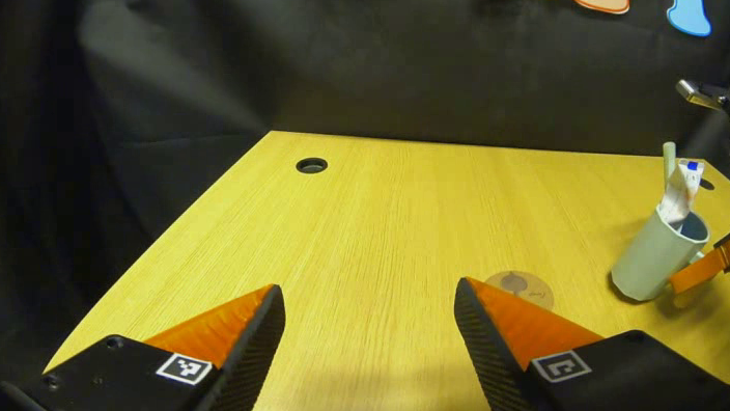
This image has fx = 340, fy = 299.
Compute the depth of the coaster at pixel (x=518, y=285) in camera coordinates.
31.3 cm
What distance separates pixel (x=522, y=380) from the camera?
7.7 cm
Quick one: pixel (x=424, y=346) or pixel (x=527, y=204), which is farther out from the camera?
Pixel (x=527, y=204)
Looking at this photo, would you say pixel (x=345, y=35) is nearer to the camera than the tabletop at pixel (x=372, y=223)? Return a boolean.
False
